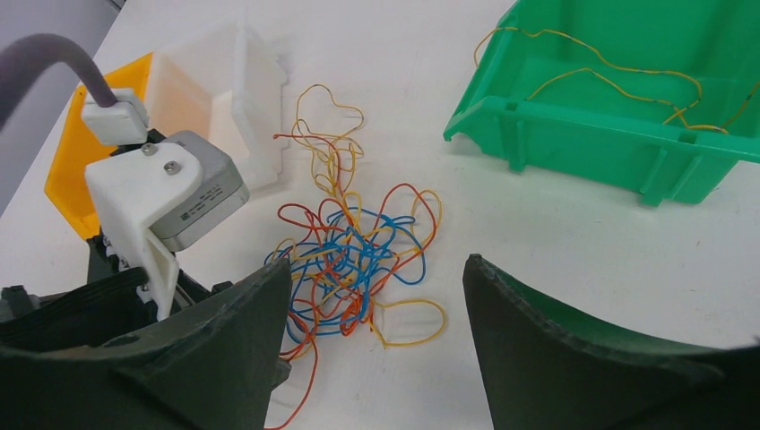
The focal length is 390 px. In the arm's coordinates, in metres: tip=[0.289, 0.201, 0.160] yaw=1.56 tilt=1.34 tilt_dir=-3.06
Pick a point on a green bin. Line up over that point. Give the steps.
Green bin: at (627, 134)
Where the gripper would land: (450, 325)
Error right in the image ~ 0.117 m
Error up in the image ~ 0.076 m
Image right, in the arm's axes = (cos(yaw), sin(yaw)) = (cos(1.56), sin(1.56)) = (0.011, 1.000)
Image up, in the arm's axes = (-sin(yaw), cos(yaw)) = (-1.000, 0.011)
Move = error right * image right + error up * image up = 0.117 * (0.011, 1.000) + 0.076 * (-1.000, 0.011) = (-0.075, 0.118) m
New position = tip + move = (0.289, 0.201) + (-0.075, 0.118) = (0.214, 0.319) m
Length of the move = sqrt((-0.075)**2 + 0.118**2) = 0.140 m
Lined up already (within 0.02 m)? 0.140 >= 0.02, so no
